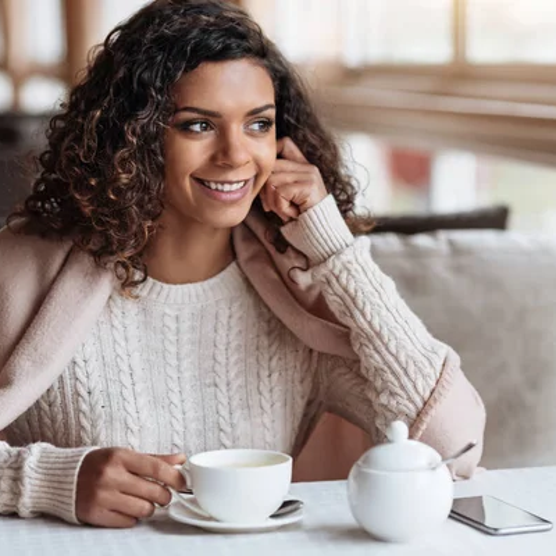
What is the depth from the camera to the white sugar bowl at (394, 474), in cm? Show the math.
Opposite edges: (437, 452), (364, 530)
Physical span across the view ≈ 10.5 cm
Apparent span = √((437 − 364)² + (530 − 452)²) = 107 px
Focal length ≈ 1990 px
Depth = focal length × physical span ÷ apparent span = 1990 × 10.5 ÷ 107 = 195.3 cm
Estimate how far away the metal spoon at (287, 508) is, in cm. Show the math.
Opposite edges: (270, 515), (303, 502)
Physical span across the view ≈ 3.8 cm
Apparent span = √((303 − 270)² + (515 − 502)²) = 35 px
Depth = focal length × physical span ÷ apparent span = 1990 × 3.8 ÷ 35 = 216.1 cm
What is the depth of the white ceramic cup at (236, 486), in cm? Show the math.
Opposite edges: (181, 472), (291, 472)
Physical span across the view ≈ 11.1 cm
Apparent span = 291 − 181 = 110 px
Depth = focal length × physical span ÷ apparent span = 1990 × 11.1 ÷ 110 = 200.8 cm
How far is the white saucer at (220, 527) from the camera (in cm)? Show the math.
Opposite edges: (166, 512), (299, 521)
Physical span across the view ≈ 13.7 cm
Apparent span = √((299 − 166)² + (521 − 512)²) = 133 px
Depth = focal length × physical span ÷ apparent span = 1990 × 13.7 ÷ 133 = 205.0 cm
